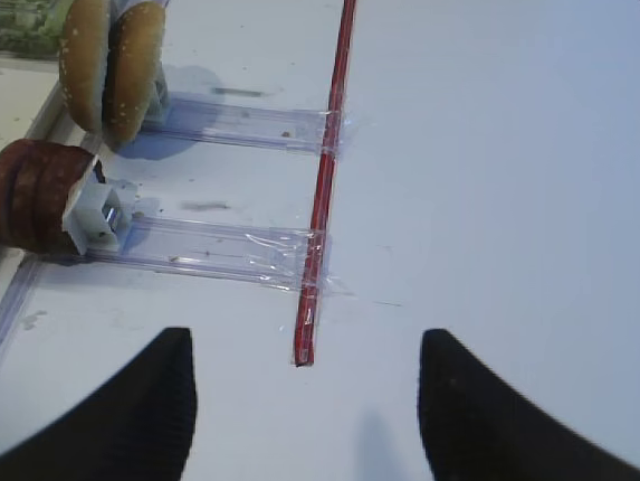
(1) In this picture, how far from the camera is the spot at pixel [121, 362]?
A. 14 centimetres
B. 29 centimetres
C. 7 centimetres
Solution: B. 29 centimetres
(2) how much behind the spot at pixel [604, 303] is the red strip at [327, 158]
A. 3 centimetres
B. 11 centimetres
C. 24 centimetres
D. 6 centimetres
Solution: D. 6 centimetres
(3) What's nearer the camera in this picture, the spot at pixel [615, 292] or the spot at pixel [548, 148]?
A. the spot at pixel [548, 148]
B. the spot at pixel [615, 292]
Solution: B. the spot at pixel [615, 292]
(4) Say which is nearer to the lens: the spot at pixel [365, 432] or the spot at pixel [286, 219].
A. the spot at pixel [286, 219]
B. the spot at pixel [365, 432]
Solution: B. the spot at pixel [365, 432]
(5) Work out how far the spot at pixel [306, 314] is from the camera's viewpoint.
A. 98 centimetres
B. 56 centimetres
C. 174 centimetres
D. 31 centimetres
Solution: D. 31 centimetres
